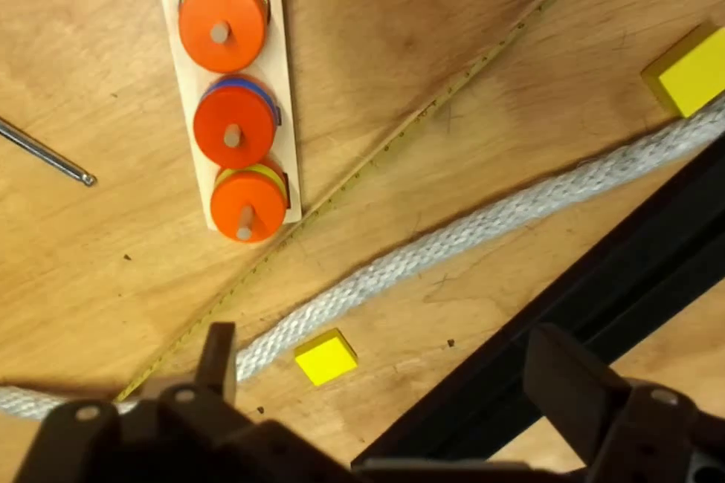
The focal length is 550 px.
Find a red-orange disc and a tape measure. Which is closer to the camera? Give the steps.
Red-orange disc: pixel (221, 23), depth ≈ 22.4 cm
Tape measure: pixel (409, 128), depth ≈ 28.1 cm
Comparison: 22.4 < 28.1
Closer to the camera: red-orange disc
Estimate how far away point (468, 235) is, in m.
0.30
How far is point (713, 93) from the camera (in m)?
0.27
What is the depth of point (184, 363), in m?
0.37
